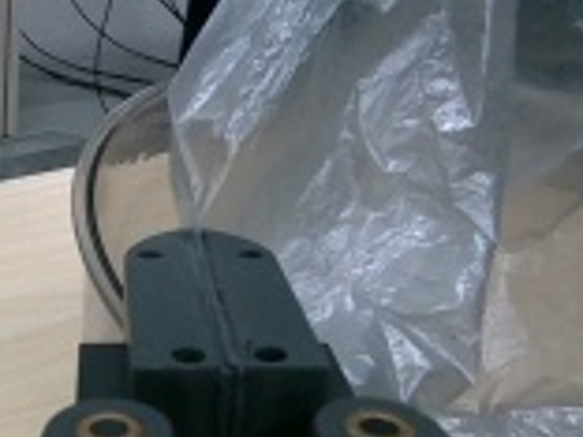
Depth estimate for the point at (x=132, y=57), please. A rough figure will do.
2.18 m

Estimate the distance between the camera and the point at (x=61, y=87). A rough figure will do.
2.00 m

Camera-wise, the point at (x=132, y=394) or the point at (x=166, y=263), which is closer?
the point at (x=132, y=394)

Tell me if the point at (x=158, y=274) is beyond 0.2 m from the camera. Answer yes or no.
no

